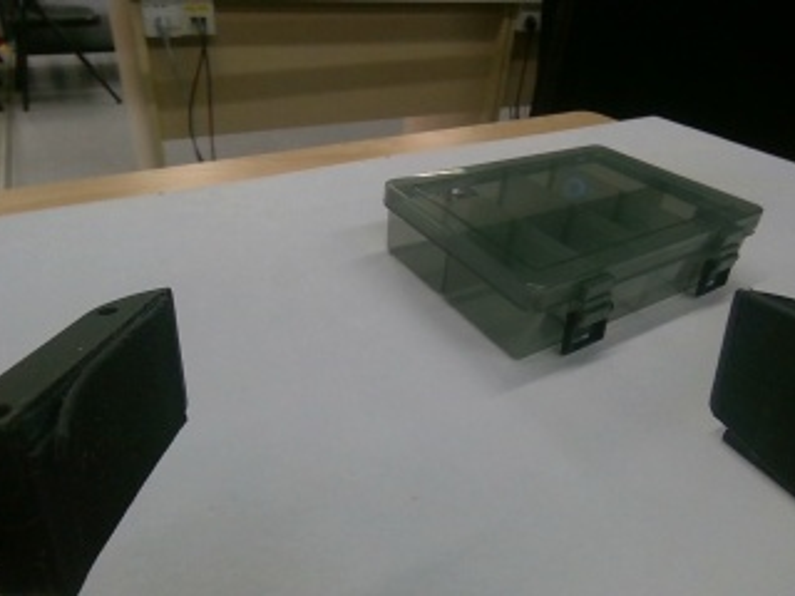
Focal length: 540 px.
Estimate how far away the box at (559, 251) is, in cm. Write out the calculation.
True size ~ 20.6 cm
Endpoints: (421, 275), (756, 219)
Apparent size = sqrt((756 - 421)**2 + (275 - 219)**2) = 340 px
Depth = focal length * true size / apparent size = 540 * 20.6 / 340 = 32.7 cm
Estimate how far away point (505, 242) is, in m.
0.300
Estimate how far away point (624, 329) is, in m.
0.298
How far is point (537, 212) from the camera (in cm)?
31.9
